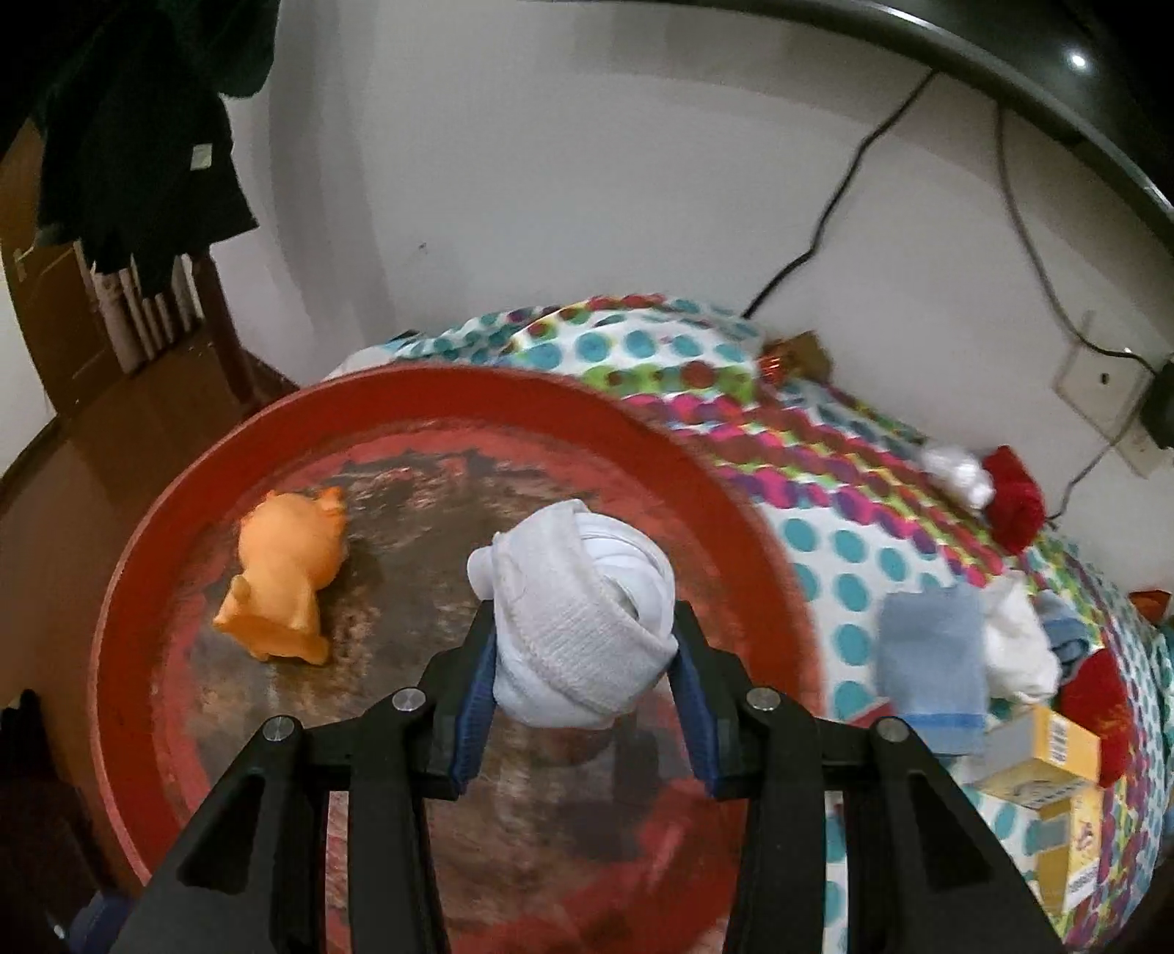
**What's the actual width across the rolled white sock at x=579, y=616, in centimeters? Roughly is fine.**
4cm

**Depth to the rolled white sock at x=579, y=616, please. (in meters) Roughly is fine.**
0.09m

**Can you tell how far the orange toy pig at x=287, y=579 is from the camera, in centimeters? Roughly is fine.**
15cm

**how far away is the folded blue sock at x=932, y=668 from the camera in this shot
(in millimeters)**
153mm

